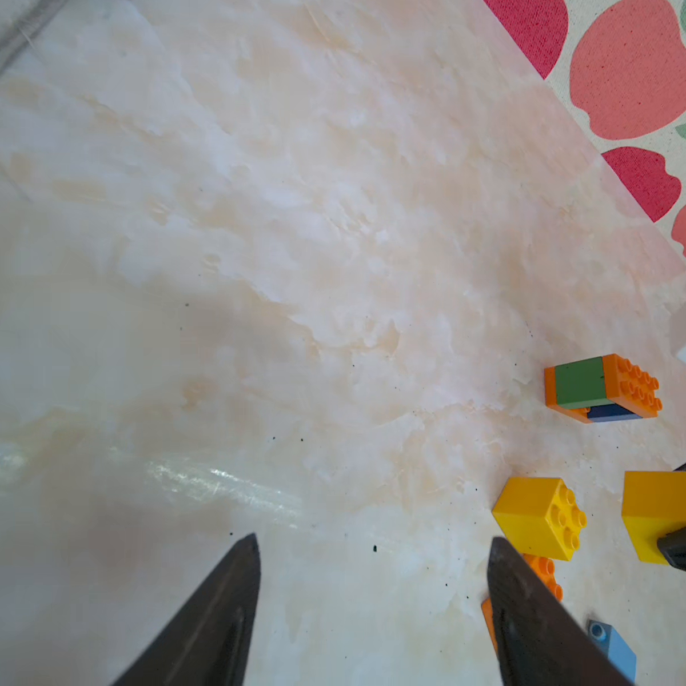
[request] Is it at most 420 mm in a straight line from the gripper's fingertips to the green lego brick at (581, 377)? (yes/no)
[reply] Yes
[request] Horizontally in the image, which side of the yellow brick at (539, 515) is the gripper on?
[reply] Left
[request] Which vertical direction in the frame gets the yellow brick at (539, 515) over to the green lego brick at (581, 377)?
[reply] Up
